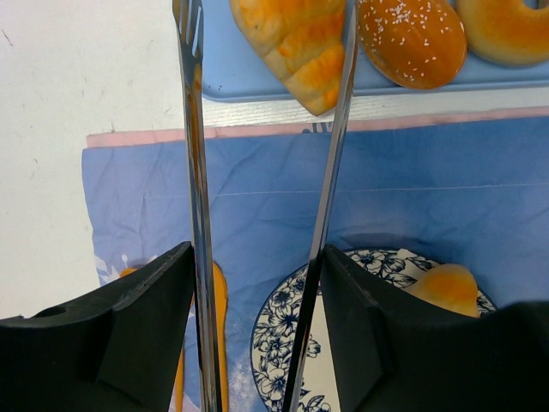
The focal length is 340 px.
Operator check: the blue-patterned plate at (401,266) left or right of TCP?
right

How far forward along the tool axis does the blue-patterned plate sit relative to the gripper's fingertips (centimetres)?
5.5 centimetres

